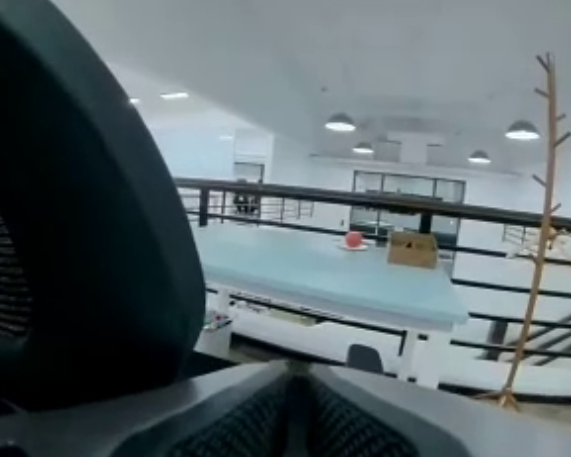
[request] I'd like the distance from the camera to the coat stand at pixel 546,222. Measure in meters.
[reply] 1.010 meters.
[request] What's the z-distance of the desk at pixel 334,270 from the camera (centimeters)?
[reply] 104.3 centimeters.
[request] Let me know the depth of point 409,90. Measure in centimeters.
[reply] 579.7 centimeters.
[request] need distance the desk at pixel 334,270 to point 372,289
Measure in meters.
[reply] 0.199 meters.
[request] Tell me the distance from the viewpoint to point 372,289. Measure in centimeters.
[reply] 86.8 centimeters.
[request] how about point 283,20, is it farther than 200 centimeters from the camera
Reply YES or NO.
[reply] YES.
